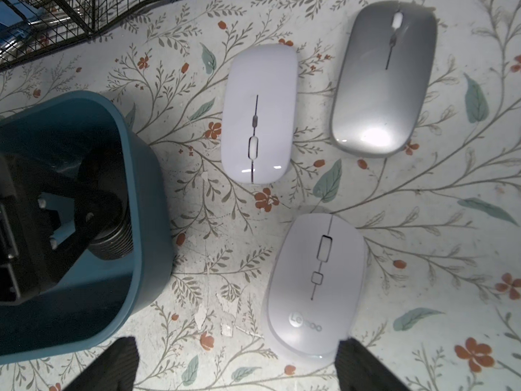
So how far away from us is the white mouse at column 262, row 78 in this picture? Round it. Depth: 19 cm.
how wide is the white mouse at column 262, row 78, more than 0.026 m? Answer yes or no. yes
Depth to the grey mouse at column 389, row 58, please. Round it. Close to 17 cm.
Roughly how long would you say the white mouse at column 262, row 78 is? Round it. 11 cm end to end.
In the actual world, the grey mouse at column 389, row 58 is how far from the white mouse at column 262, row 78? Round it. Best guess: 9 cm.
